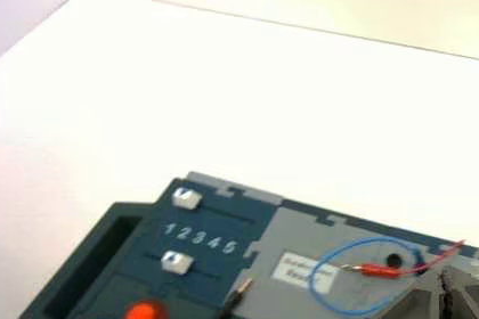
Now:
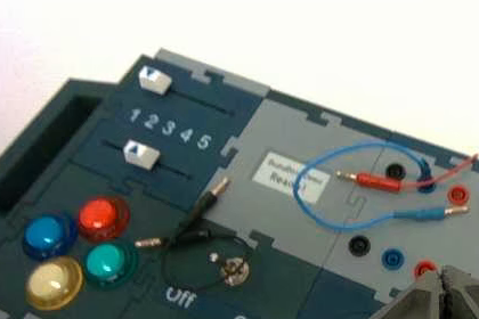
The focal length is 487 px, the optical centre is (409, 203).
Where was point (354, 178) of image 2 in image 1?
[359, 269]
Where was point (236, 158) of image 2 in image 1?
[257, 260]
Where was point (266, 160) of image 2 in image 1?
[283, 259]
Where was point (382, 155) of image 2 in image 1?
[382, 247]
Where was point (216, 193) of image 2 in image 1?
[241, 291]
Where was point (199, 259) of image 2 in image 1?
out of view
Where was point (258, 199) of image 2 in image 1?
[278, 294]
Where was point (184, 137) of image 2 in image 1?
[212, 244]
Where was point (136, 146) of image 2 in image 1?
[173, 255]
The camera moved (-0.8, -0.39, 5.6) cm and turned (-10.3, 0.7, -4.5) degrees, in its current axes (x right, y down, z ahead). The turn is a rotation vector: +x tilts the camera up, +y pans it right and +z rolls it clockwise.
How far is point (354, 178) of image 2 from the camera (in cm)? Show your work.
Match in image 1: (359, 269)
Lens distortion: small
Without the rotation = (359, 269) rotated by (10.3, -0.7, 4.5) degrees = (352, 177)
Parallax in x = 352 - 354 = -2 px, too small to triangulate
Depth ~ 32.5 cm
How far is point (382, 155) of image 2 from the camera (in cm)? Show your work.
Match in image 1: (382, 247)
Lens distortion: small
Without the rotation = (382, 247) rotated by (10.3, -0.7, 4.5) degrees = (376, 157)
Parallax in x = 376 - 382 = -6 px, too small to triangulate
Depth ~ 33.6 cm
